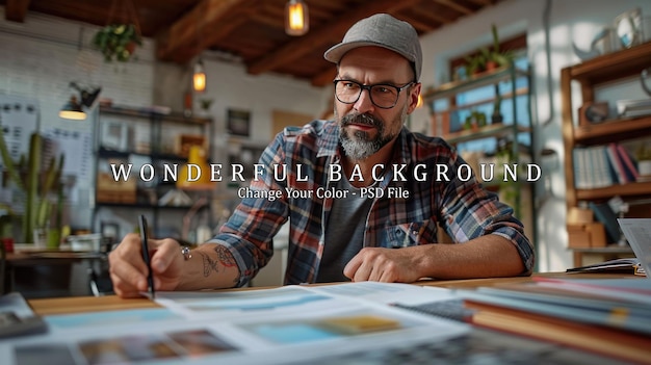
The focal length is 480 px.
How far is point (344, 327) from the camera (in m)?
0.52
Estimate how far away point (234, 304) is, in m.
0.69
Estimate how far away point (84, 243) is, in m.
3.89
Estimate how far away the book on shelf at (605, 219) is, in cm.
344.7
